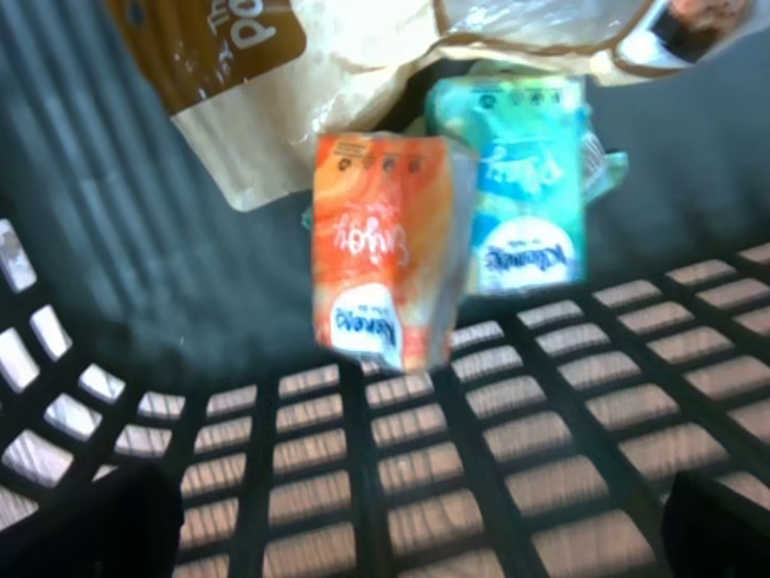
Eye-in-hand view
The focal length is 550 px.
Which direction must the basket at (739, 361) be moved, horizontally, to be centred in the photograph? left
Pretend the robot grabs the basket at (739, 361) and brings it to the orange packet. Does the gripper carry it left or right in the frame? left
The orange packet remains still. In the picture, must the basket at (739, 361) travel down or up to get to it? up
width of the orange packet more than 12 cm? no
